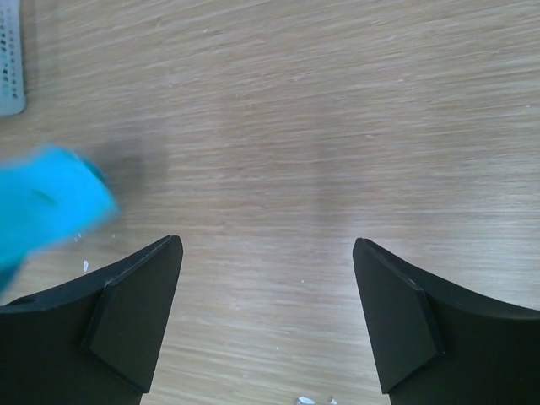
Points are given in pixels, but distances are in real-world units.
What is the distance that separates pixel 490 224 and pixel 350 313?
151 millimetres

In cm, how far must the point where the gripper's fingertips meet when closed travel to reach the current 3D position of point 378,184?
20.0

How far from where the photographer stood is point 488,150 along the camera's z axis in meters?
0.28

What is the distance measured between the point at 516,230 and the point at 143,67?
44.1 cm

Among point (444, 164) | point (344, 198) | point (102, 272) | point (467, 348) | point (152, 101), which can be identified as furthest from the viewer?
point (152, 101)

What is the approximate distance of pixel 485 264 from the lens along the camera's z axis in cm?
28.5

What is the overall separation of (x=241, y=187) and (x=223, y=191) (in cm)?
2.4

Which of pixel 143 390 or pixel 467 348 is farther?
pixel 143 390

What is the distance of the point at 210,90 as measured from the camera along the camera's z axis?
0.38 meters

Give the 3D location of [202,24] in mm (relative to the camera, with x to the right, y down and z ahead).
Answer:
(-80, -207, 382)

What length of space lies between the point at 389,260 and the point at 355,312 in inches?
9.44

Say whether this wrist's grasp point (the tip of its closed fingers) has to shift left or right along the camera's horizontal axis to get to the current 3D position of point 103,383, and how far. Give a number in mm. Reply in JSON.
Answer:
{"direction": "left", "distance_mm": 40}

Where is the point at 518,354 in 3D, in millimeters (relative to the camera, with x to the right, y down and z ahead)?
(41, 25, 54)

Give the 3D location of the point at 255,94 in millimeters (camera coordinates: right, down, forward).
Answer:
(-18, -118, 360)

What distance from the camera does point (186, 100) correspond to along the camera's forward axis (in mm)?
394

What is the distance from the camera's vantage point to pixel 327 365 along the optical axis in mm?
341

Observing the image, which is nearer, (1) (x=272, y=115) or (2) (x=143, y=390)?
(2) (x=143, y=390)

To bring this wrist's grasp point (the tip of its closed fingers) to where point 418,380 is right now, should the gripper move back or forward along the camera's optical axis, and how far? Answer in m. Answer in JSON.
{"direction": "back", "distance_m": 0.064}

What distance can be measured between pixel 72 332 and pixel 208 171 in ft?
1.06

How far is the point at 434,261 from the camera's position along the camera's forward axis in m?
0.30

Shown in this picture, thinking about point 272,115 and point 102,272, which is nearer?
point 102,272

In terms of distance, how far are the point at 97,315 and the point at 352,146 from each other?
0.28 metres

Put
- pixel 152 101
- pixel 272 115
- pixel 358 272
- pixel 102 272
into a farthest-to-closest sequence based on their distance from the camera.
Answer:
1. pixel 152 101
2. pixel 272 115
3. pixel 358 272
4. pixel 102 272

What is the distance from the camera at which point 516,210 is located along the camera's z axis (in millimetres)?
275

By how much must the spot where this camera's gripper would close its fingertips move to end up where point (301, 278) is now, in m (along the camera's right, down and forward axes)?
(0.035, 0.062, 0.198)

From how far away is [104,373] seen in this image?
0.271ft

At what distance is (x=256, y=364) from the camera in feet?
1.22
